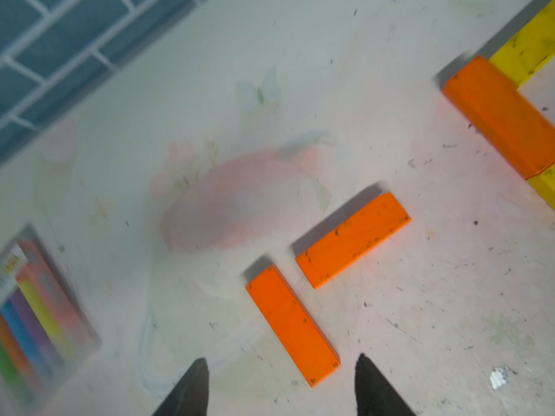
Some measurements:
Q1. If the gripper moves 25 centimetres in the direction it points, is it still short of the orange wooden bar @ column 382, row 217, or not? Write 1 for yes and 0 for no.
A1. 0

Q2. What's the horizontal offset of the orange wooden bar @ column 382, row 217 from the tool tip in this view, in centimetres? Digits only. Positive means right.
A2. 7.7

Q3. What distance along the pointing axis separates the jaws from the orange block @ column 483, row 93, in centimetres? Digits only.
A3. 14.3

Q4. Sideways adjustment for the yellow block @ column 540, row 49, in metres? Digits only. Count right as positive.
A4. 0.184

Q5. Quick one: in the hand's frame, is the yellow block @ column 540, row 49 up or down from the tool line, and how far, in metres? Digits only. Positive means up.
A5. 0.102

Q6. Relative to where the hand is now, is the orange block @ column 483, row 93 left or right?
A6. right

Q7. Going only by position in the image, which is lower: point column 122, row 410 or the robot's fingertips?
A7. point column 122, row 410

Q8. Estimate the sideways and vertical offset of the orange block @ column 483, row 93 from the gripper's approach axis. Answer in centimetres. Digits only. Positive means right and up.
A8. 14.7, 7.6

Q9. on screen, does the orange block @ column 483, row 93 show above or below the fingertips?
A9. above

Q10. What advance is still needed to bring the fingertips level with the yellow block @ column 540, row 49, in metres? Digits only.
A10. 0.152

